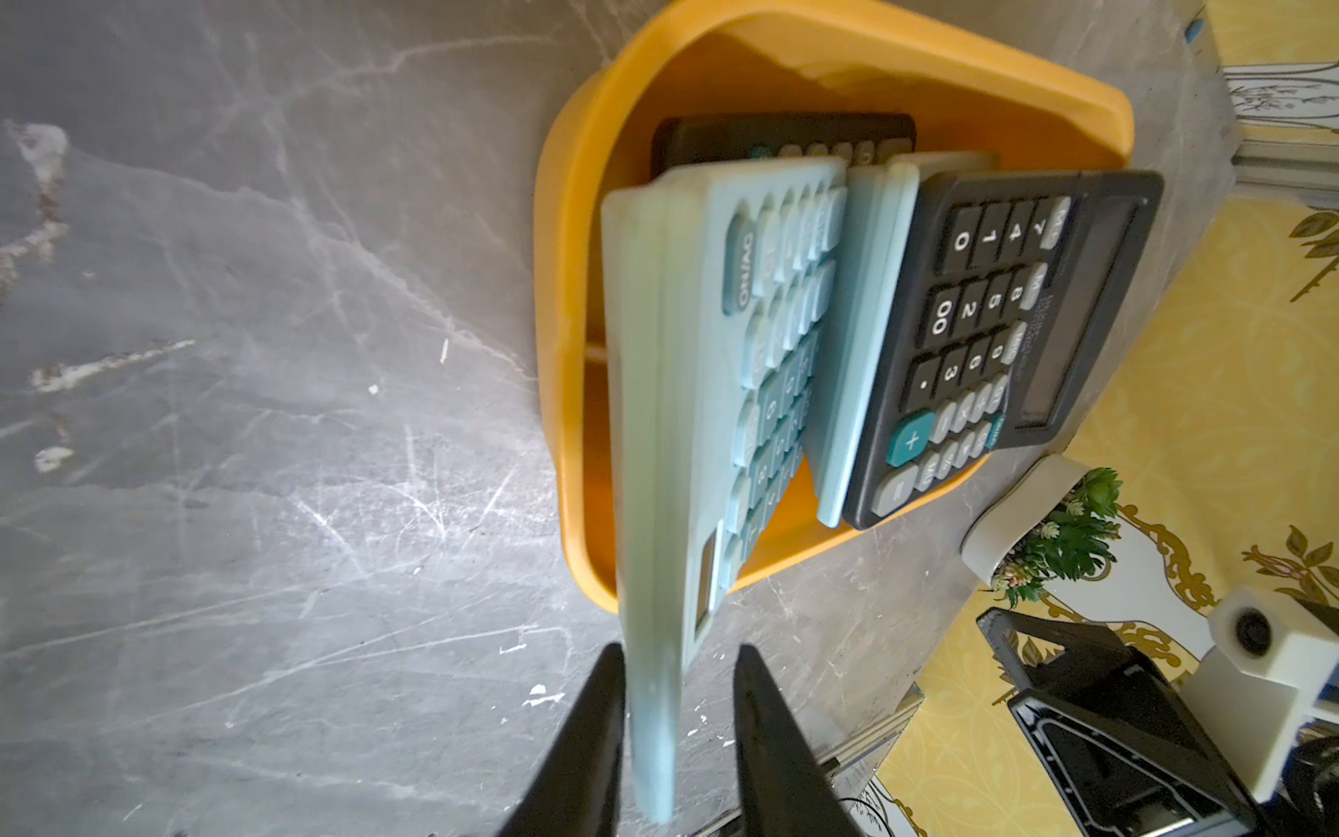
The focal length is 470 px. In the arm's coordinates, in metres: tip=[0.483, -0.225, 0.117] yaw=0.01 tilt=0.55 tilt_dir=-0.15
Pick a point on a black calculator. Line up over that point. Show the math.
Black calculator: at (1025, 245)
Where the gripper would land: (594, 537)
Offset right in the image ≈ 0.159 m
Offset up in the image ≈ 0.052 m
Image right, in the arm's axes = (cos(yaw), sin(yaw)) = (cos(0.01), sin(0.01)) = (1.000, 0.010)
Image up, in the arm's axes = (-sin(yaw), cos(yaw)) = (-0.010, 1.000)
Move = offset right × image right + offset up × image up = 0.159 × (1.000, 0.010) + 0.052 × (-0.010, 1.000) = (0.158, 0.054) m
Goal = tip + move = (0.483, -0.225) + (0.158, 0.054) = (0.641, -0.171) m
Length of the move = √(0.158² + 0.054²) = 0.167 m
Lined up already (within 0.02 m)? 0.167 ≥ 0.02, so no
